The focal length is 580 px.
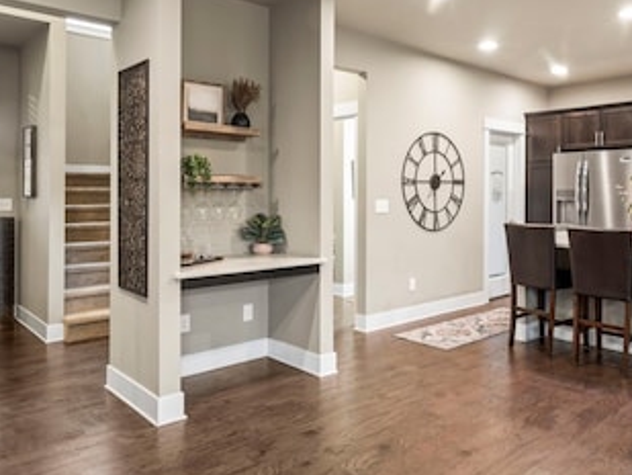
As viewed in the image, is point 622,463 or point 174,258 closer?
point 622,463

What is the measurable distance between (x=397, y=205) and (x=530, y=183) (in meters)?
2.49

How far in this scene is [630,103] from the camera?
6202 millimetres

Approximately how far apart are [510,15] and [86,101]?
4.07 m

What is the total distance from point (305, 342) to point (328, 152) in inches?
53.6

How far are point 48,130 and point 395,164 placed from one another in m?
3.10

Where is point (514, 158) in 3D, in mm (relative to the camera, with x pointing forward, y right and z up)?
(7083, 2515, 1007)

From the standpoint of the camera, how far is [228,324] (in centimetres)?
440

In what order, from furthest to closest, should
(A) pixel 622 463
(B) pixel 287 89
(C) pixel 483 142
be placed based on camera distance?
(C) pixel 483 142, (B) pixel 287 89, (A) pixel 622 463

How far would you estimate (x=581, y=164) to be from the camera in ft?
21.2

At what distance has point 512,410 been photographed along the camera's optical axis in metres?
3.41

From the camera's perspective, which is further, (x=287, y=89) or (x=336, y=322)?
(x=336, y=322)

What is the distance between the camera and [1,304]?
579 centimetres

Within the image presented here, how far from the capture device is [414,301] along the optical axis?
5743 mm

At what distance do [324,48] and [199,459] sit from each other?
2668 millimetres

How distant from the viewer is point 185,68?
4011mm

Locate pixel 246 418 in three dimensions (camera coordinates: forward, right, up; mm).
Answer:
(3406, -374, -997)

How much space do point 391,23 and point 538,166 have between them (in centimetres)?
320

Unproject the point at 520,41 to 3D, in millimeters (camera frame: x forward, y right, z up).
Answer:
(5255, 1960, 1870)

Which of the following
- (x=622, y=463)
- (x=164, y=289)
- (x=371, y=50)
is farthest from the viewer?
(x=371, y=50)

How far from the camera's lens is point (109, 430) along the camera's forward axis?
328 cm

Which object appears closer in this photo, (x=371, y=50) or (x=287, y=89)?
(x=287, y=89)

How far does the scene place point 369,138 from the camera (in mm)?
5260
